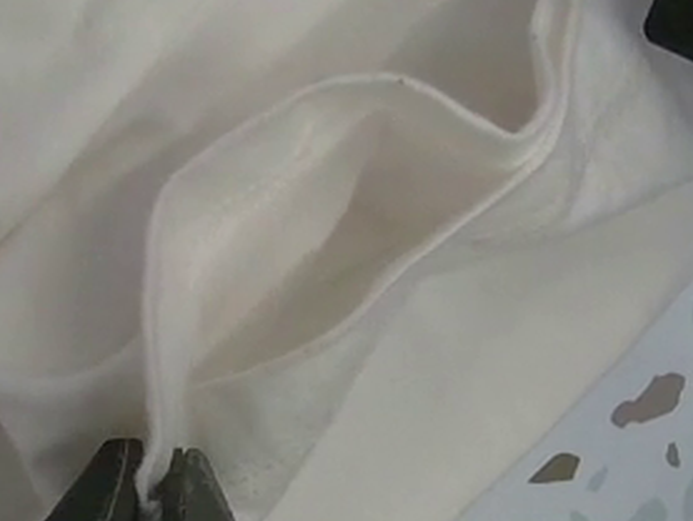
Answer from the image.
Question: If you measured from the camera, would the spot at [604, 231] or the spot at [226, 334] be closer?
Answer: the spot at [226, 334]

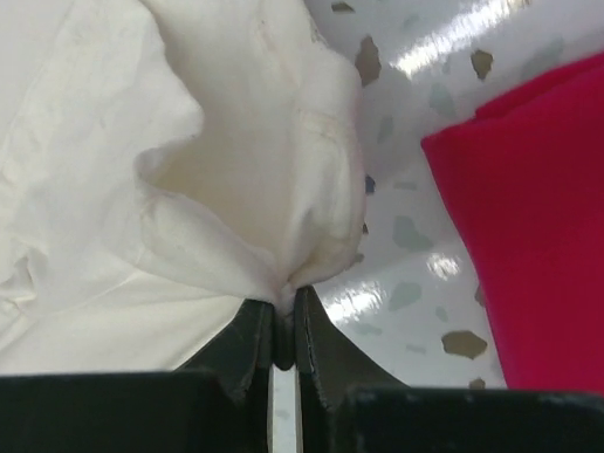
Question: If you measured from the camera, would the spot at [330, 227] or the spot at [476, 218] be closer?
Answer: the spot at [330, 227]

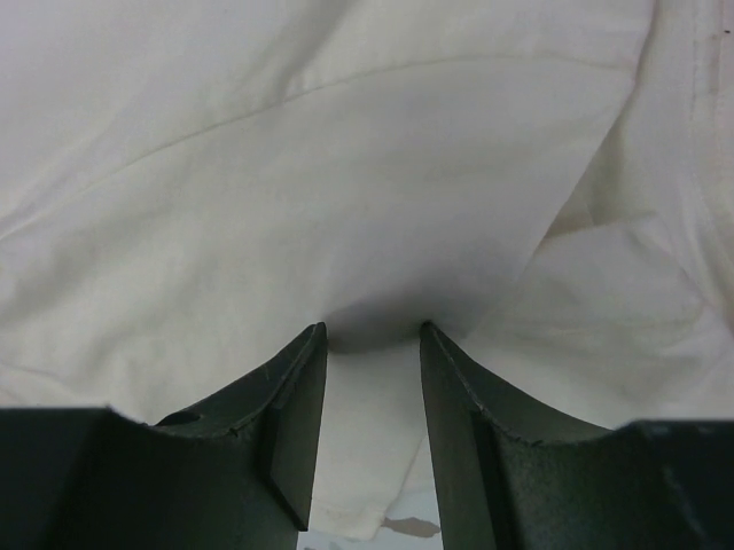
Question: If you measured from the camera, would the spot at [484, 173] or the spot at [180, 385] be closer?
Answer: the spot at [484, 173]

